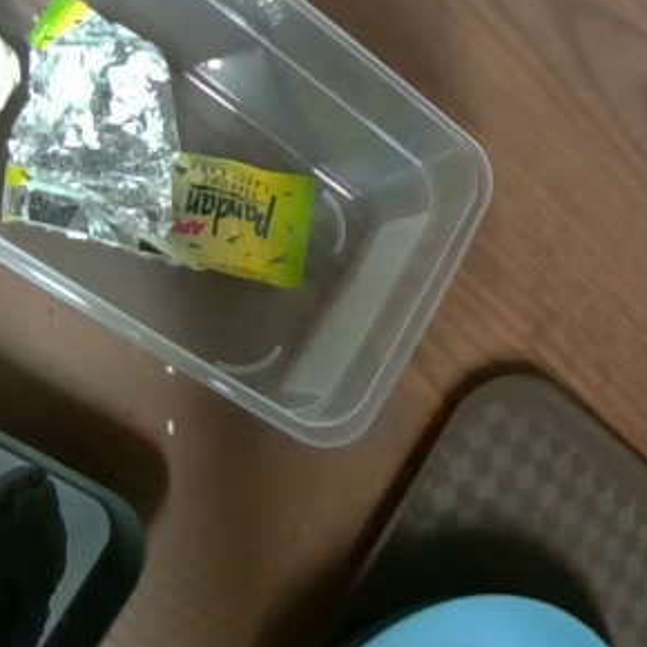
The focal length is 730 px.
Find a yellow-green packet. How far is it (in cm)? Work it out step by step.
Pixel: (233, 215)
Opposite edges: (172, 207), (308, 234)
Size in the image = √((308 - 172)² + (234 - 207)²) = 139 px
Physical size ≈ 6.3 cm
Distance = focal length × physical size / size in the image = 730 × 6.3 / 139 = 33.1 cm
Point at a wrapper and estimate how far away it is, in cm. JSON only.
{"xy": [99, 148], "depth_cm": 29.8}
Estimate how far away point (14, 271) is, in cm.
29.9
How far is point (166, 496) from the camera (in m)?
0.312
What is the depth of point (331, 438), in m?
0.247
